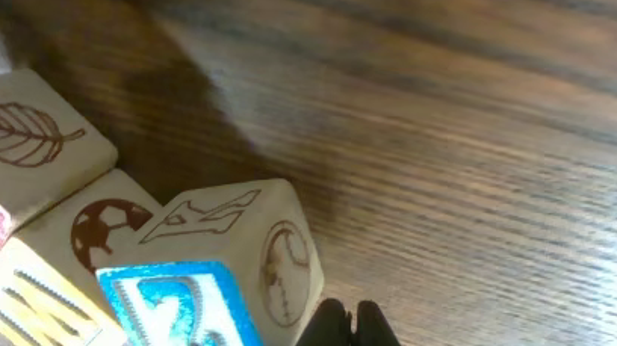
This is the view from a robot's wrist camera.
Find the depth of the spot at pixel <399, 114>. Answer in mm.
Answer:
94 millimeters
Figure out whether the spot at pixel <546, 58> or the spot at pixel <121, 85> is nearer the camera.
Answer:
the spot at pixel <546, 58>
From where this photo was taken, how far away is the spot at pixel <292, 17> in mm?
Answer:
93 millimeters
Would you say the spot at pixel <589, 331> sits under 210 millimeters away from the camera?
Answer:
yes
The spot at pixel <292, 17> from the spot at pixel <589, 331>, distance in mm?
Answer:
90 millimeters
Let me know the depth of the spot at pixel <395, 150>. Answer in mm.
Answer:
98 millimeters
How far apart are the spot at pixel <239, 286> and the spot at pixel <121, 85> in real space, point to point in mm?
Answer:
56 millimeters
Camera distance of the spot at pixel <239, 286> in mm?
Answer:
88 millimeters
